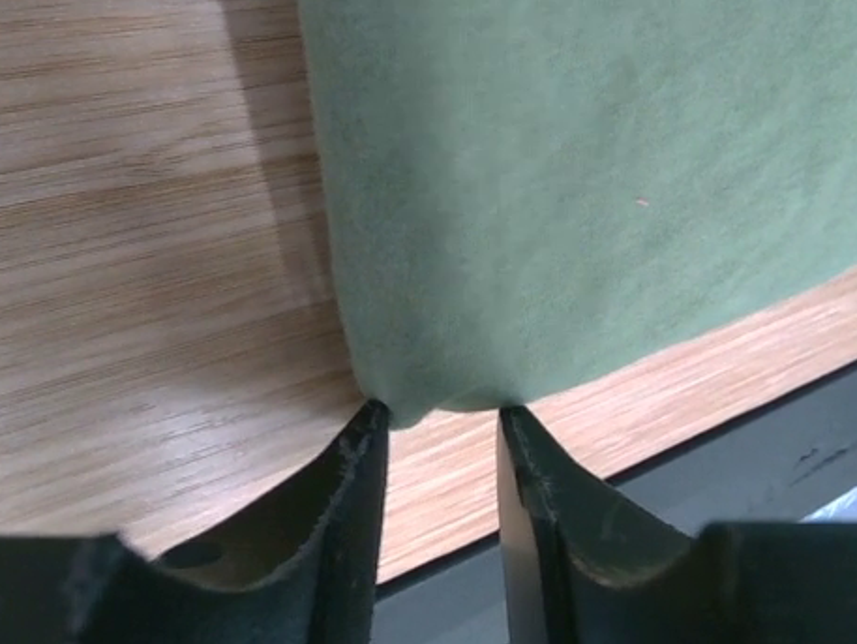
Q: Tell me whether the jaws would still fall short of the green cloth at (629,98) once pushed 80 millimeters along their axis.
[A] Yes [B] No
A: [B]
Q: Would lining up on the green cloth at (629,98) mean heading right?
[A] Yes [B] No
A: [A]
